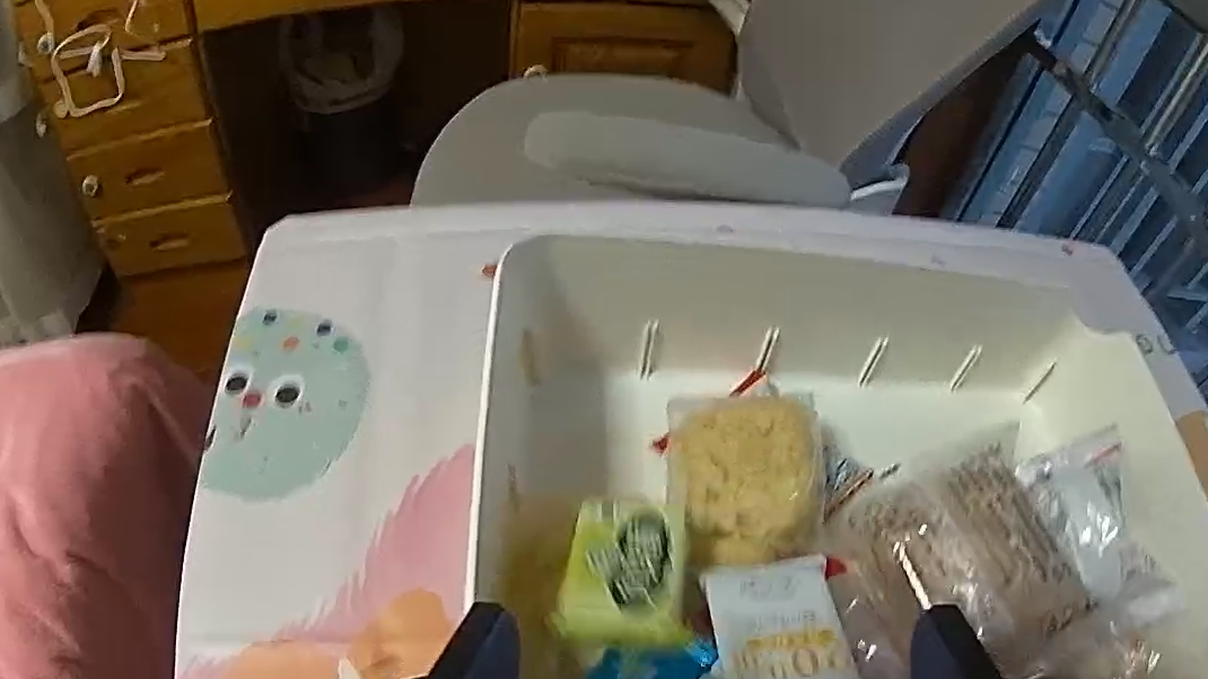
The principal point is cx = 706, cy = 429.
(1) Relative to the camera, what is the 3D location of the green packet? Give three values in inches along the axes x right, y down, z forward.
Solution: (-1.1, 1.6, 9.2)
